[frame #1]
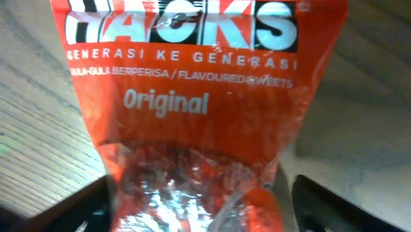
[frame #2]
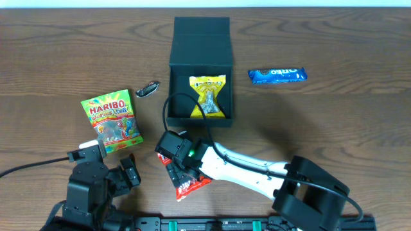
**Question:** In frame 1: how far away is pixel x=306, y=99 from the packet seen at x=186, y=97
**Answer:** 4.4 centimetres

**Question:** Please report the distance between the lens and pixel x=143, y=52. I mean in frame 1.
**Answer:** 7.4 centimetres

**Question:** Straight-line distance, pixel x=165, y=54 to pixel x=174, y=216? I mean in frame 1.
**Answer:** 5.9 centimetres

